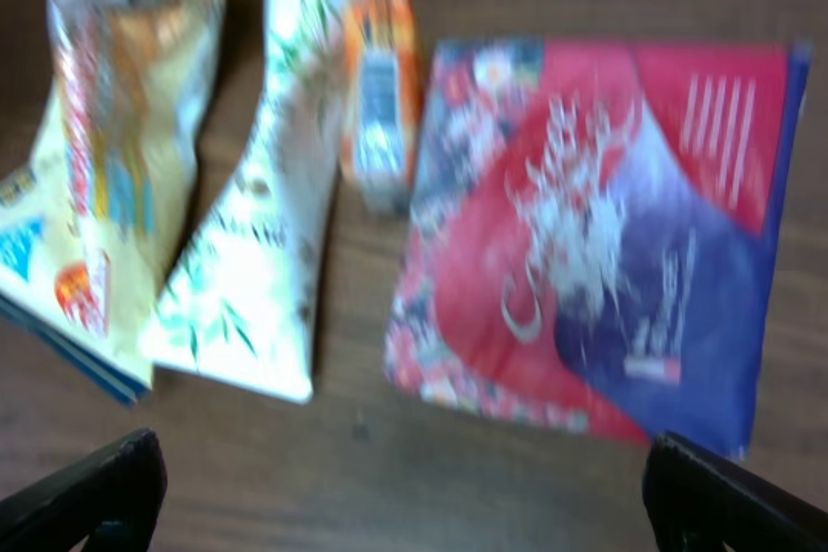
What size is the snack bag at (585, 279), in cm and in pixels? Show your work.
Real size ~ 12.7 cm
Endpoints: (562, 428), (622, 45)
Size in the image = sqrt((622 - 562)**2 + (428 - 45)**2) = 388 px
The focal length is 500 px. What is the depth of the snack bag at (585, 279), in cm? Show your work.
Distance from the camera = focal length * real size / size in the image = 500 * 12.7 / 388 = 16.4 cm
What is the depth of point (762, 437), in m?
0.193
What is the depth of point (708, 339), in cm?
15.0
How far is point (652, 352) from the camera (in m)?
0.152
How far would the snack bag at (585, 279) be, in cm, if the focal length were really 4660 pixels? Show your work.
Distance from the camera = focal length * real size / size in the image = 4660 * 12.7 / 388 = 152.5 cm
